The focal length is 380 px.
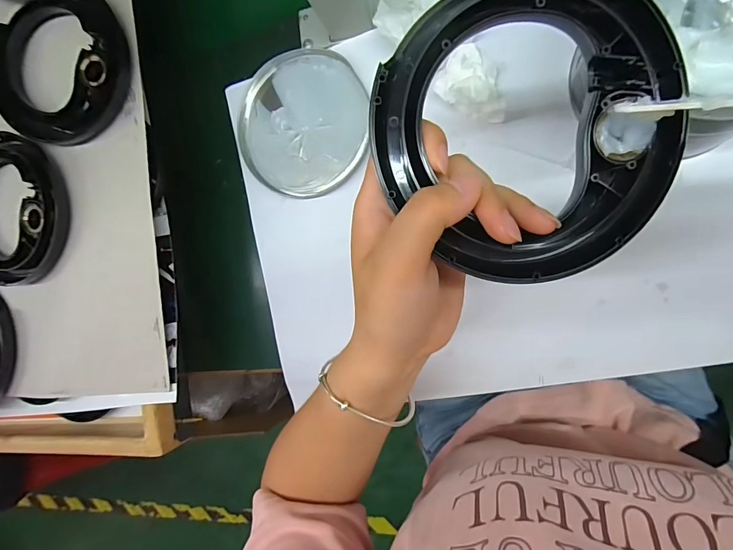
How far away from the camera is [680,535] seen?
7.20 inches

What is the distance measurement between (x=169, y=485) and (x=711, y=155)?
1.84m

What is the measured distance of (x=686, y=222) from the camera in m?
0.28

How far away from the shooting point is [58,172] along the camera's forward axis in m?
0.35

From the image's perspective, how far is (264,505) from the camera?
27.5 centimetres

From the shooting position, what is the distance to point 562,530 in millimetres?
191

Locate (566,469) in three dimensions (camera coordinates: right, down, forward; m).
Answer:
(0.123, 0.119, 0.226)

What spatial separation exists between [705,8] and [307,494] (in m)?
0.45

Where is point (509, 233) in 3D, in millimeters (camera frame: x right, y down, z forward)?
(59, -17, 153)

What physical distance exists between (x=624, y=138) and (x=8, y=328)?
513mm

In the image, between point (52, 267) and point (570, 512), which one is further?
point (52, 267)

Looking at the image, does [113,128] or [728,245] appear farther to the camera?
[113,128]

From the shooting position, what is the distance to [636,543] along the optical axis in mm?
186

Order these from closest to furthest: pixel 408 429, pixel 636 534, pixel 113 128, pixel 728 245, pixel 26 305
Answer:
pixel 636 534 < pixel 728 245 < pixel 113 128 < pixel 26 305 < pixel 408 429

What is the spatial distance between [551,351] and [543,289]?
0.05 m

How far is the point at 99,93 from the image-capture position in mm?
335

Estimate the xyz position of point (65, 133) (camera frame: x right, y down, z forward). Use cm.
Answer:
(-26.5, -12.5, 35.4)

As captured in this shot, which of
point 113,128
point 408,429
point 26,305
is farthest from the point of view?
point 408,429

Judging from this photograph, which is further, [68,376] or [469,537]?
[68,376]

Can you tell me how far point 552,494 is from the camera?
0.21 meters

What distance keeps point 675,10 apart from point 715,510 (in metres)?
0.32

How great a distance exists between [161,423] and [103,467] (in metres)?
1.41

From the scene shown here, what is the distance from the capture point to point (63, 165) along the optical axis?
351 millimetres
